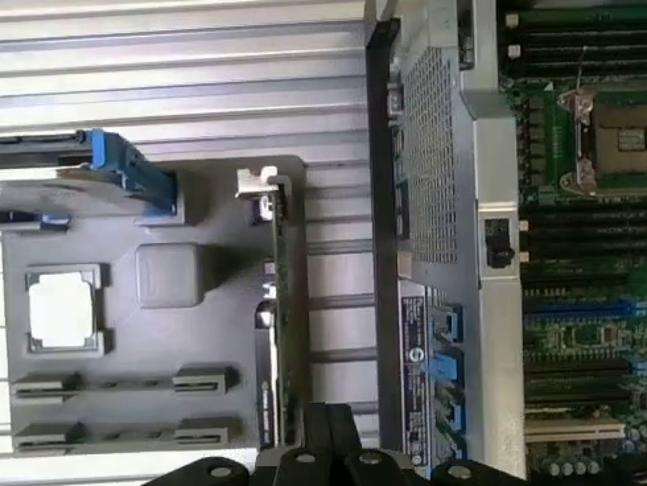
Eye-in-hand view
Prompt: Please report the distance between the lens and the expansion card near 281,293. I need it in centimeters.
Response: ~30.6 cm.

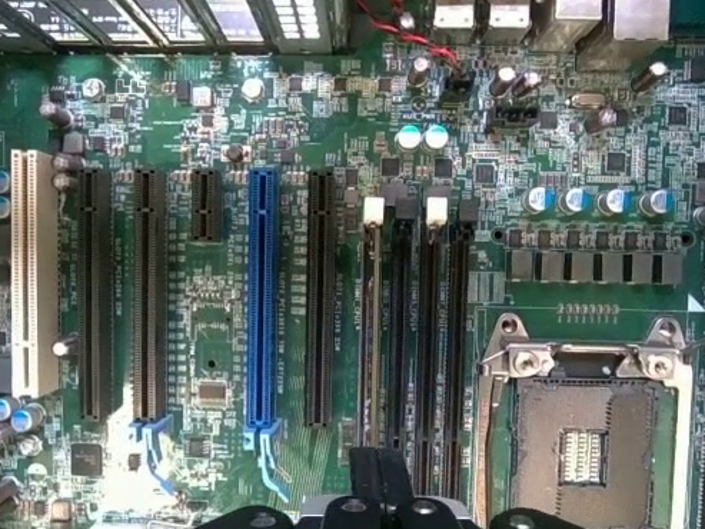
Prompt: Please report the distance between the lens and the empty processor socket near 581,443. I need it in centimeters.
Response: ~20.1 cm.

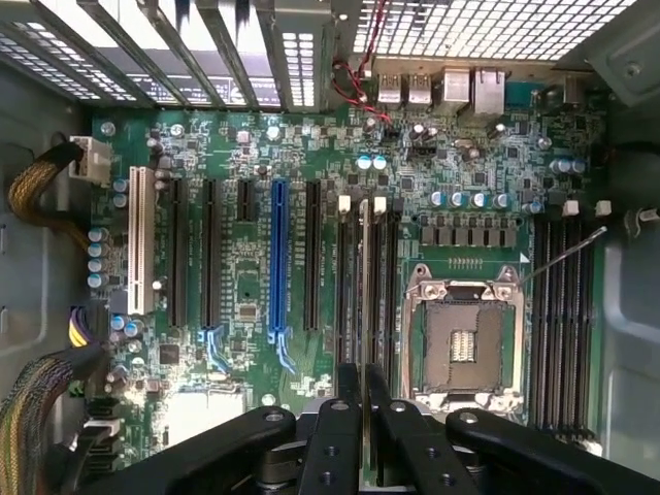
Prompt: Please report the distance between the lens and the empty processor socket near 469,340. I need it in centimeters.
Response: ~25.4 cm.

